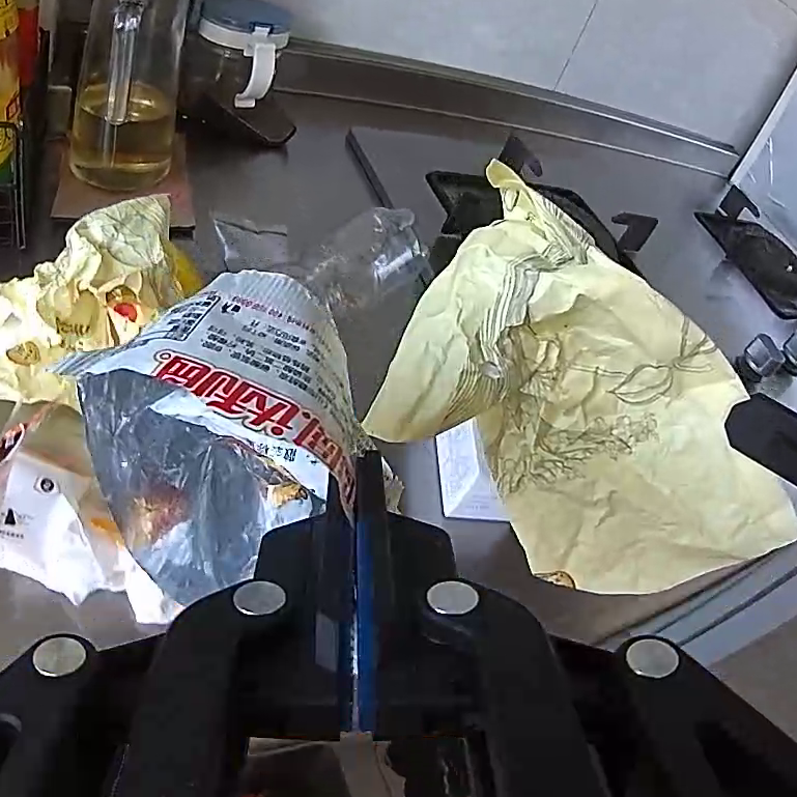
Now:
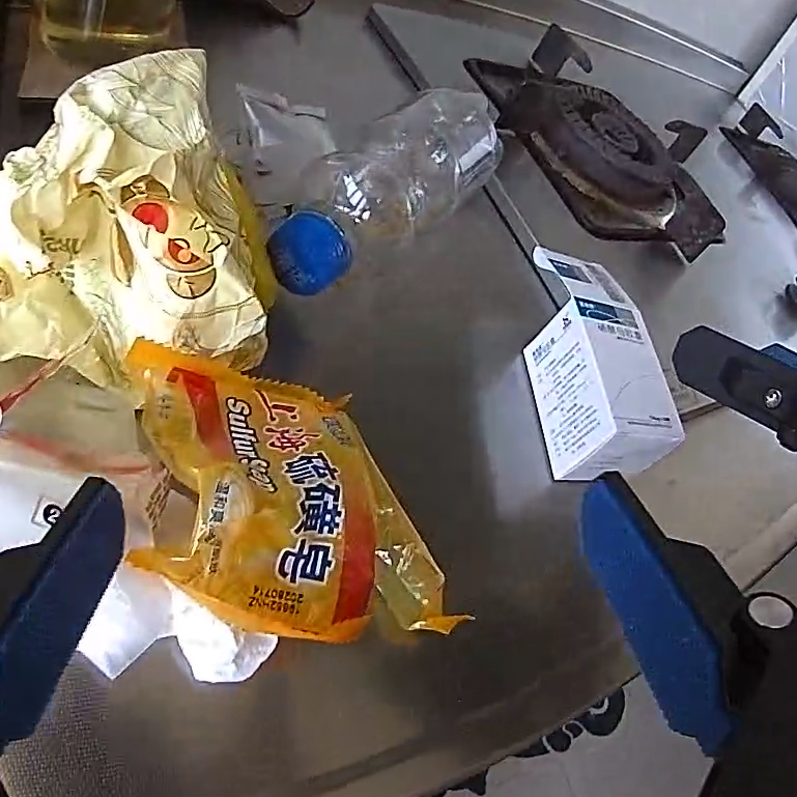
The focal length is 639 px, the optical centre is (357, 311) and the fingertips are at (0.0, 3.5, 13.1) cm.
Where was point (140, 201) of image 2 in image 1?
[118, 301]
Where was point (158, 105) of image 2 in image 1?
[132, 236]
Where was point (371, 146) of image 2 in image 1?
[307, 260]
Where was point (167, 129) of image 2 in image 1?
[138, 253]
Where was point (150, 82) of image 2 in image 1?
[128, 220]
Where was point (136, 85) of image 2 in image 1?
[118, 223]
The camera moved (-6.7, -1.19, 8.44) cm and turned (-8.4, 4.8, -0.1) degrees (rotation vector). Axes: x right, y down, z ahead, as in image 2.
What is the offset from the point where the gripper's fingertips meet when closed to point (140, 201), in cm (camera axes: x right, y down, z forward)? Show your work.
Match in image 1: (118, 301)
Lens distortion: too large to triangulate
Estimated depth ~ 18.2 cm
Right of the camera ~ -6.5 cm
Down from the camera ~ -3.3 cm
From the fingertips = (right, down, depth) - fingertips = (-6.5, -3.3, 18.2) - (0.0, 3.5, 13.1) = (-6.5, -6.8, 5.1) cm
Between the fingers? no
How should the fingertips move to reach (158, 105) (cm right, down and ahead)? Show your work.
Match in image 1: (132, 236)
Lens distortion: large, but it has little effect on this depth
With the camera's turn undone = (132, 236) rotated by (8.4, -4.8, 0.1) degrees = (62, 134)
Shift in x = 62 - 158 = -96 px
Pixels from centre = 62 - 357 = -295 px
Depth = (focal length * move right - pixels from centre * move ahead) / shift = (639 * (-6.7) - (-295) * 8.44) / (-96) = (-4281.3 - (-2489.8)) / (-96) = -1791.5 / (-96) = 18.7 cm
Right of the camera ~ -6.3 cm
Down from the camera ~ -6.5 cm
From the fingertips = (right, down, depth) - fingertips = (-6.3, -6.5, 18.7) - (0.0, 3.5, 13.1) = (-6.3, -10.0, 5.6) cm
Between the fingers? no
